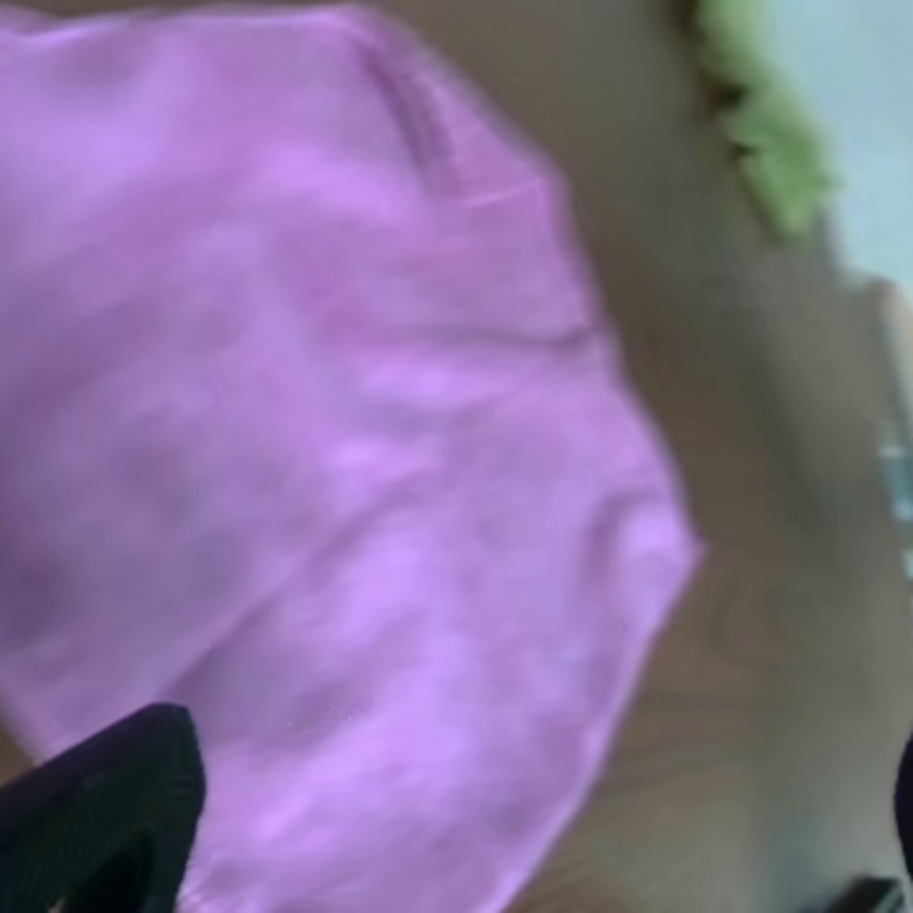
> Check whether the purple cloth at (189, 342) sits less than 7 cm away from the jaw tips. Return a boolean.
False
